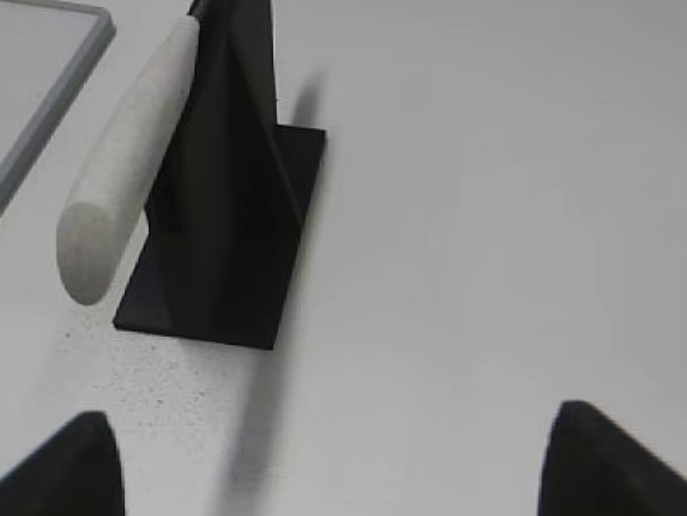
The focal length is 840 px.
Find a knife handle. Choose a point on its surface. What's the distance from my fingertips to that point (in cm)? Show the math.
Where the fingertips would meet: at (338, 474), depth ≈ 12.1 cm
Knife handle: at (98, 219), depth ≈ 24.7 cm
Forward = object depth − fingertip depth = 24.7 − 12.1 = 12.6 cm
Right of the fingertips ≈ -7.2 cm
Down from the fingertips ≈ -4.9 cm
Straight-line distance = √(forward² + right² + down²) = √(12.6² + (-7.2)² + (-4.9)²) = 15.3 cm
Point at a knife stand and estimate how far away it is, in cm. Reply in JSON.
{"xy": [228, 205], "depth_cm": 38.7}
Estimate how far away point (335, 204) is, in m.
0.460
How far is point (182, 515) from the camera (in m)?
0.347
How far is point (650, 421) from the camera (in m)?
0.380
